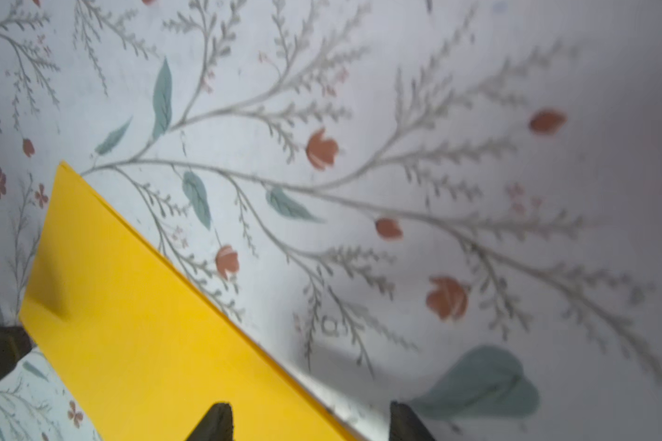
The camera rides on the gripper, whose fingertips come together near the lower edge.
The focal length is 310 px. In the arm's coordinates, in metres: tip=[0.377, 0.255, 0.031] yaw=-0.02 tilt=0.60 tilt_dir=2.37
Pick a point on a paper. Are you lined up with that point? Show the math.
Paper: pixel (146, 353)
Where the gripper would land if lowered straight down: (326, 398)
Error right in the picture ≈ -0.089 m
Error up in the picture ≈ -0.001 m
Picture right, in the arm's axes = (cos(yaw), sin(yaw)) = (cos(-0.02), sin(-0.02)) = (1.000, -0.020)
Picture up, in the arm's axes = (-sin(yaw), cos(yaw)) = (0.020, 1.000)
Move = error right × picture right + error up × picture up = -0.089 × (1.000, -0.020) + (-0.001) × (0.020, 1.000) = (-0.089, 0.001) m
Goal = tip + move = (0.377, 0.255) + (-0.089, 0.001) = (0.288, 0.256) m
Length of the move = √((-0.089)² + 0.001²) = 0.089 m
Lined up (within 0.02 m)? 0.089 ≥ 0.02, so no
